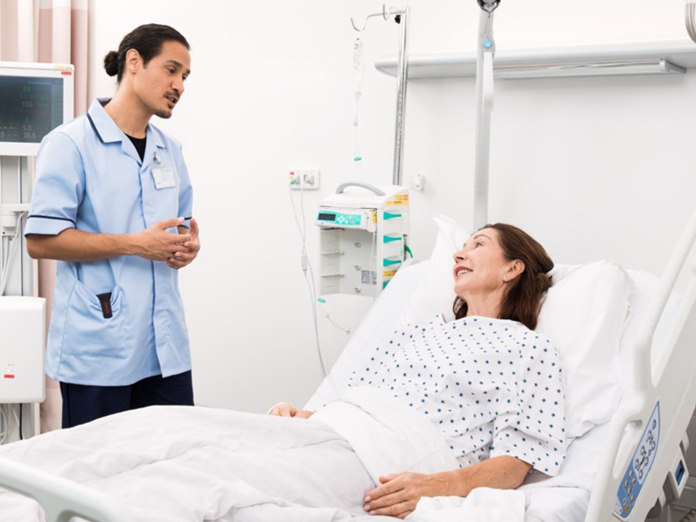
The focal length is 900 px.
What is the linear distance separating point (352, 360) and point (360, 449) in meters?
0.73

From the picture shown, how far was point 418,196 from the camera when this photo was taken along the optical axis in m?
3.25

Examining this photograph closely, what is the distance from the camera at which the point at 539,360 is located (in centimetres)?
210

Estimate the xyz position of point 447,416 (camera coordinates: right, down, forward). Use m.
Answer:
(0.23, 0.35, 2.04)

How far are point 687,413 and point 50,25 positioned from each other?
3.02 m

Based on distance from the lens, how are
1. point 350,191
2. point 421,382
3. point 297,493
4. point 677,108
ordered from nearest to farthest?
point 297,493
point 421,382
point 677,108
point 350,191

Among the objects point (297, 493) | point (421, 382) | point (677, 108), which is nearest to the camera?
point (297, 493)

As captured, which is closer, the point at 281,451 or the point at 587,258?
the point at 281,451

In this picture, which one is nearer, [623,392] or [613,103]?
[623,392]

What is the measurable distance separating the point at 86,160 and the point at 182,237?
0.32m

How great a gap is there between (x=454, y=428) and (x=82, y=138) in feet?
3.94

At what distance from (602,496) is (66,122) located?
1772 millimetres

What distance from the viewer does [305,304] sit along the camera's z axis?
11.9 ft

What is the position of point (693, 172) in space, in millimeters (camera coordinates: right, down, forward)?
(1040, -267, 2690)

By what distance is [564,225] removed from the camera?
9.63ft

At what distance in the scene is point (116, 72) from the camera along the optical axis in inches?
96.7

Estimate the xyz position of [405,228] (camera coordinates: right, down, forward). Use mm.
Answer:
(192, -107, 2970)

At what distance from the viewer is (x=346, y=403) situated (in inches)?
83.1

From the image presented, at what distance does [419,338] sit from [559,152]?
97cm

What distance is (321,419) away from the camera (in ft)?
6.75

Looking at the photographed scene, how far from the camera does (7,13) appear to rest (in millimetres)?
3676

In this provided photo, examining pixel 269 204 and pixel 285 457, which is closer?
pixel 285 457

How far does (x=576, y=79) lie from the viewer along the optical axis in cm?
287
